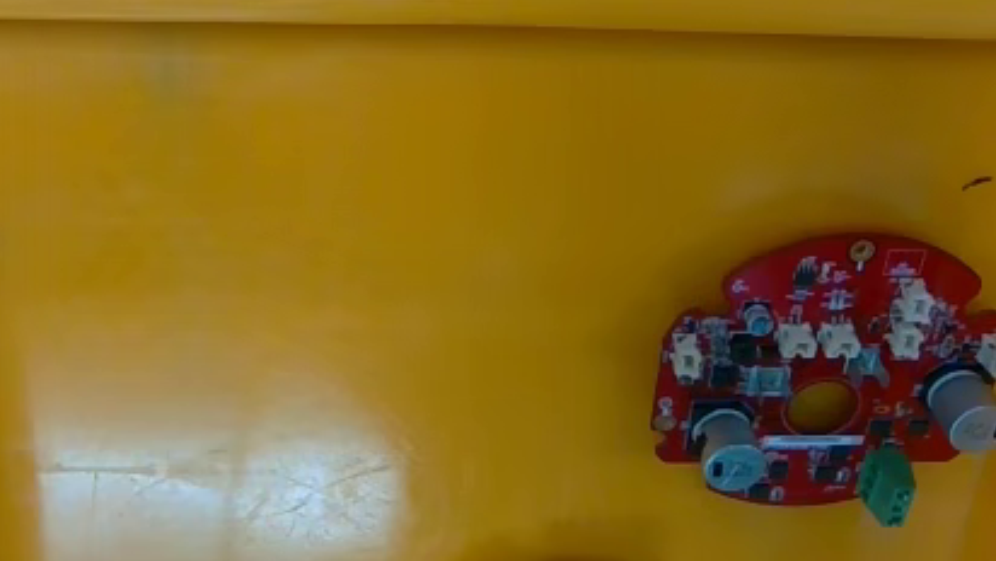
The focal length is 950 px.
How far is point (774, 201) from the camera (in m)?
0.243
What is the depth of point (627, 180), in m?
0.241
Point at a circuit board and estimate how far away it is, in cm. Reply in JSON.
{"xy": [873, 322], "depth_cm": 24.0}
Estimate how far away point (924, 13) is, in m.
0.163
